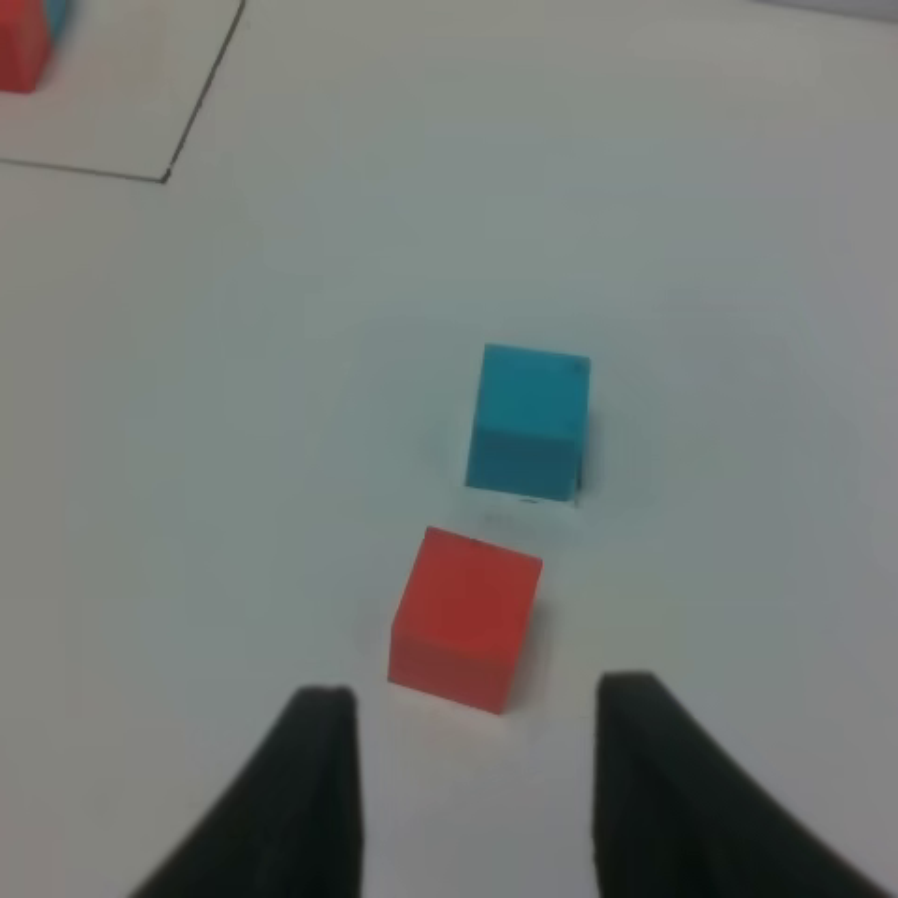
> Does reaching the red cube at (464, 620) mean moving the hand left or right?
Right.
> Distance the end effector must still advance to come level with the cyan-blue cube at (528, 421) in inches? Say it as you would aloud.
Eleven inches.
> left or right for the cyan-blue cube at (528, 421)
Right.
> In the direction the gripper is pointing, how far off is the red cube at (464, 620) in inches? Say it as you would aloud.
Eight inches.
